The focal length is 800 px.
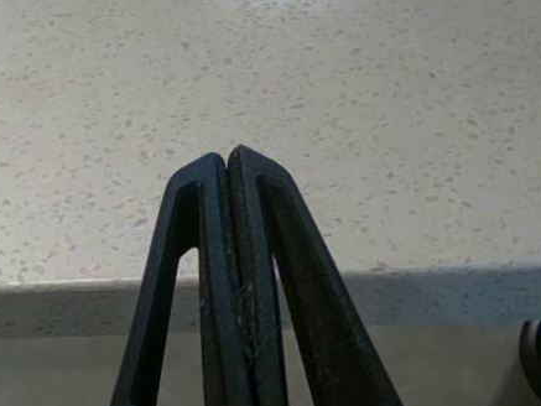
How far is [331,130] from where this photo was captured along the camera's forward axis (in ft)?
1.169

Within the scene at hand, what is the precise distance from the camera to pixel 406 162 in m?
0.342

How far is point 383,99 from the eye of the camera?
0.369 meters

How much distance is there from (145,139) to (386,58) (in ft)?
0.403

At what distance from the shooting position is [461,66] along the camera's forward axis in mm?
383

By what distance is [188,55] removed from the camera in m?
0.397

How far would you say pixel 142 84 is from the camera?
1.253ft

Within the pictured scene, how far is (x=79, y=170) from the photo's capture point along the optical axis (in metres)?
0.345

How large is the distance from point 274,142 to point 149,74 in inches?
3.11

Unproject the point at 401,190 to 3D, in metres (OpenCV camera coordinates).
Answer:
(0.052, -0.005, 0.332)

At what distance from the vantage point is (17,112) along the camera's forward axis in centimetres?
37.2

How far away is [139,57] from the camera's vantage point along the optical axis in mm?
397

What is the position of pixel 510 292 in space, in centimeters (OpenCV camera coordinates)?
(9.0, 3.5, 31.5)

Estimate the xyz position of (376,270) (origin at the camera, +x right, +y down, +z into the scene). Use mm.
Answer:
(39, 26, 306)

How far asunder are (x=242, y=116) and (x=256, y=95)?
1.6 centimetres

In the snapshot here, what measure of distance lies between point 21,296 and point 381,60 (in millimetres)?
202

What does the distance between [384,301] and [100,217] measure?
11.9cm

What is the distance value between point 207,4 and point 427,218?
0.591ft
